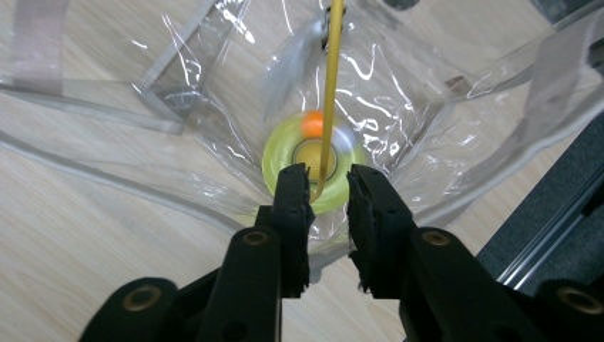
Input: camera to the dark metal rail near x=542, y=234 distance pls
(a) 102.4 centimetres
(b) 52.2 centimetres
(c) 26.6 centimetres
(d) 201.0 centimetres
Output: (a)
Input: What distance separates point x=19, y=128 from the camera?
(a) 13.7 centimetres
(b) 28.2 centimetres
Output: (b)
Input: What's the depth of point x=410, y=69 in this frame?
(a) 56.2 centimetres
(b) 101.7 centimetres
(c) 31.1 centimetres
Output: (c)
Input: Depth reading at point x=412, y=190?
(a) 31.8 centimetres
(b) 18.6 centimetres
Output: (a)
